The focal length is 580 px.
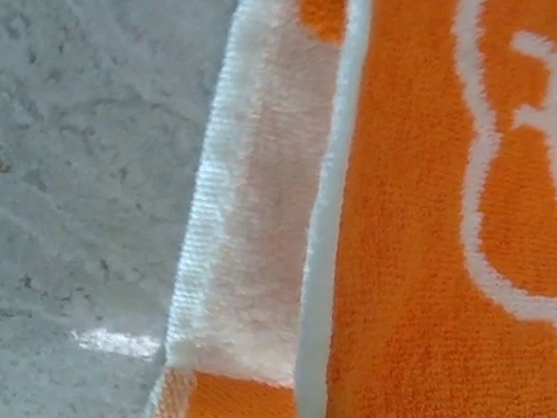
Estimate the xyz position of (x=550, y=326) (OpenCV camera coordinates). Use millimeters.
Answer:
(64, 27, 132)

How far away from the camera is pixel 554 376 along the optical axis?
0.132 m

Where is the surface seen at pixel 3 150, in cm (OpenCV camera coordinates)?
(-4.7, -1.0, 10.0)

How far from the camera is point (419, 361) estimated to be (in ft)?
0.389

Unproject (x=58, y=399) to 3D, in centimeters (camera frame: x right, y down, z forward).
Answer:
(-4.4, 3.8, 11.5)

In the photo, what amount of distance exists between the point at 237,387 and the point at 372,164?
2.11 inches

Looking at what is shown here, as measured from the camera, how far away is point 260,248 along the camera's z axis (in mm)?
120

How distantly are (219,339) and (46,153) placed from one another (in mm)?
49

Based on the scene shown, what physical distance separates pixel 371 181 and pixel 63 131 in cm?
5.7

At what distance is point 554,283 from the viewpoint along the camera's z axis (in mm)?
132

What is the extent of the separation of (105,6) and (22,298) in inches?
2.13

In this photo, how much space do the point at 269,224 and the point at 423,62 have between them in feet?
0.146

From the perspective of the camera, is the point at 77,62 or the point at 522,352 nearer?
the point at 77,62

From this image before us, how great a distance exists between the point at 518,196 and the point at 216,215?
6.6 cm

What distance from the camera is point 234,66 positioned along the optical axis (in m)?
0.110

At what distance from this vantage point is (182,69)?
0.107 meters

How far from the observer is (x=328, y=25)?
11.2 centimetres

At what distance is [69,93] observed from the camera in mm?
101

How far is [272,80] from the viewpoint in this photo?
0.113 metres
